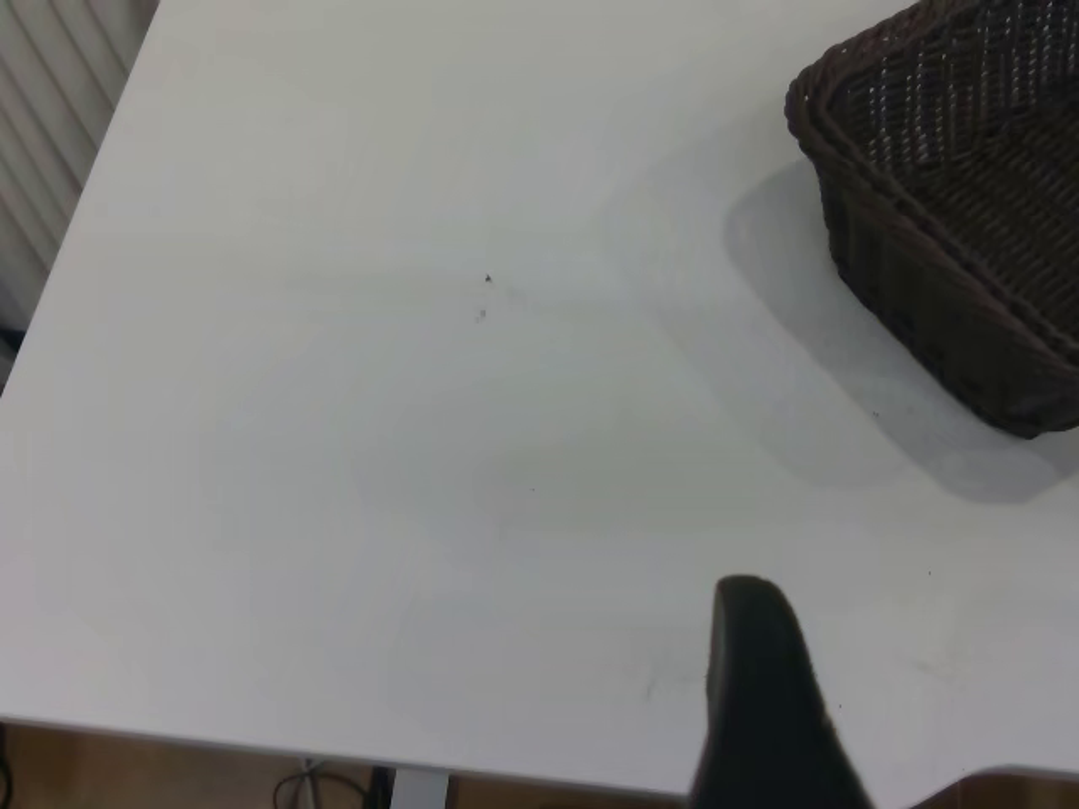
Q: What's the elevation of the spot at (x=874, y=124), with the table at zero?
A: About 2.0 inches
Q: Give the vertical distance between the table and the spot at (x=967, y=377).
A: About 1.0 inches
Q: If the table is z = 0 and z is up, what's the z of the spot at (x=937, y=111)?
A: About 1.4 inches
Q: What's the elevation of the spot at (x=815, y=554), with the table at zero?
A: About 0.0 inches
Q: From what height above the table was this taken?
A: About 16.6 inches
